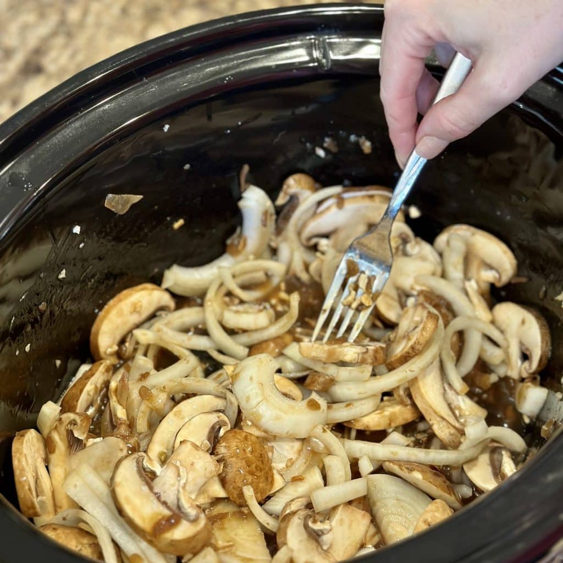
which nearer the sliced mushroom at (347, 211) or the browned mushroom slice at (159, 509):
The browned mushroom slice
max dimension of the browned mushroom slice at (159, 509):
0.045 m
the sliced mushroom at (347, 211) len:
0.051 m
